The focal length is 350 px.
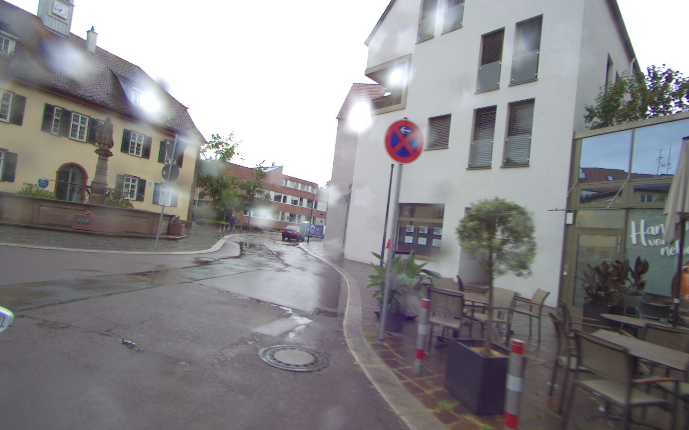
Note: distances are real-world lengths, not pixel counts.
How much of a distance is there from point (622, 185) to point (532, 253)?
910 centimetres

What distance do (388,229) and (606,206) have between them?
324 inches

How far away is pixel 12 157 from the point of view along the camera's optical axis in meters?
19.4

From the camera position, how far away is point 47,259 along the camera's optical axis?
7643 mm

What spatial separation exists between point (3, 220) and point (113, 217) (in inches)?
163

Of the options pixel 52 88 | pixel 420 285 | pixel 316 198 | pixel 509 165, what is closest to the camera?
pixel 420 285

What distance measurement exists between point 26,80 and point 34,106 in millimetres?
1434

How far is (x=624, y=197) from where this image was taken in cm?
989

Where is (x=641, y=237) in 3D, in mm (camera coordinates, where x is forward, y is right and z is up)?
(9396, 7845, -312)

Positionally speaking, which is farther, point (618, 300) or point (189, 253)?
point (189, 253)

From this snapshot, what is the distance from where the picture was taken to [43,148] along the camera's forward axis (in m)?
20.6

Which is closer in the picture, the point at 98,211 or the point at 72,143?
the point at 98,211

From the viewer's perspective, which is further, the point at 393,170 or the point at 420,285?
the point at 393,170

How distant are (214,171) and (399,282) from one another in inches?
1411

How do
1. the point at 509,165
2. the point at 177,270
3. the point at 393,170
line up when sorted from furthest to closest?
1. the point at 393,170
2. the point at 509,165
3. the point at 177,270

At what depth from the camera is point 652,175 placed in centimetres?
942

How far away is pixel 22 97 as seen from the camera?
19.6 metres

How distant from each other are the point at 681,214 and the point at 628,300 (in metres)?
2.29

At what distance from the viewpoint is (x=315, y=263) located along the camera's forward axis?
14.4 m

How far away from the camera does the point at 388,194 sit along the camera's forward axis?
16.6 meters

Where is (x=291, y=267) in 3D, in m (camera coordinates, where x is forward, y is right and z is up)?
(11.88, -1.84, -1.39)

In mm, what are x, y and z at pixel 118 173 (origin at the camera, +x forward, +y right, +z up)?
(24243, -15567, 3398)

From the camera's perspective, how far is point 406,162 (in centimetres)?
485
